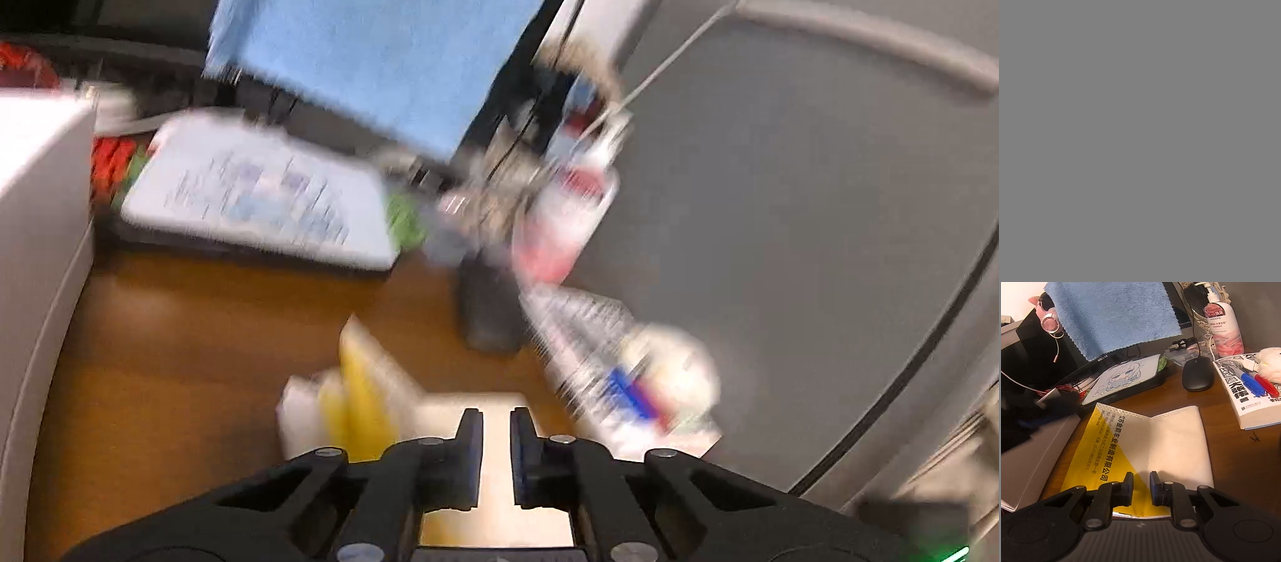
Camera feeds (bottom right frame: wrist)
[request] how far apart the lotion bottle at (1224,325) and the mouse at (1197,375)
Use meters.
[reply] around 0.148 m
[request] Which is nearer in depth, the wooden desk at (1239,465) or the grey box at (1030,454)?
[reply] the wooden desk
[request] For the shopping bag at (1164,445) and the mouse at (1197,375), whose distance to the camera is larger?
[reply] the mouse
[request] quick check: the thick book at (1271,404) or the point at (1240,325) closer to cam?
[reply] the thick book at (1271,404)
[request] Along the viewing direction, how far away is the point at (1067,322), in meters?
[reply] around 0.376 m
